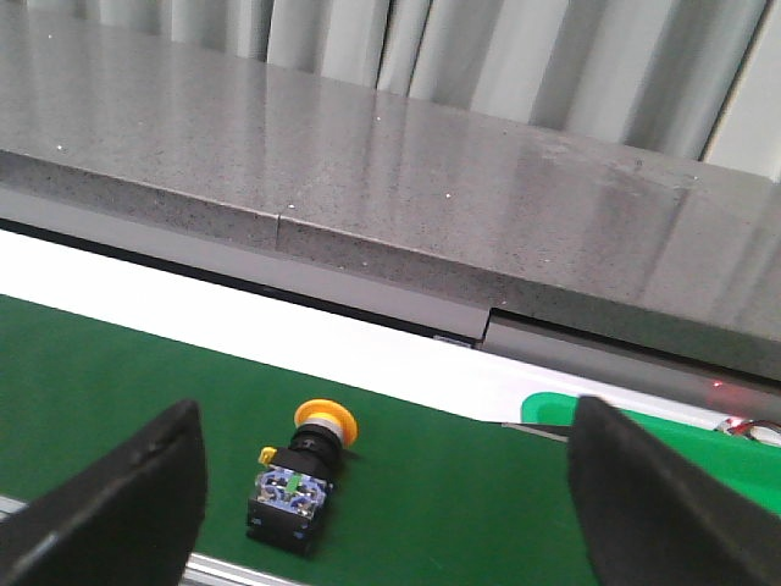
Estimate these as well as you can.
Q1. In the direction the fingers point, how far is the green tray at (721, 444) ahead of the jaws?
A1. 296 millimeters

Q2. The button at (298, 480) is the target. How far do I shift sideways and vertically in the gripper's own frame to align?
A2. left 48 millimeters; down 133 millimeters

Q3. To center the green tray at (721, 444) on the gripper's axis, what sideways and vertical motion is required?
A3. right 260 millimeters; down 216 millimeters

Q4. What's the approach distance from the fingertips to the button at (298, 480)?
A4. 154 millimeters

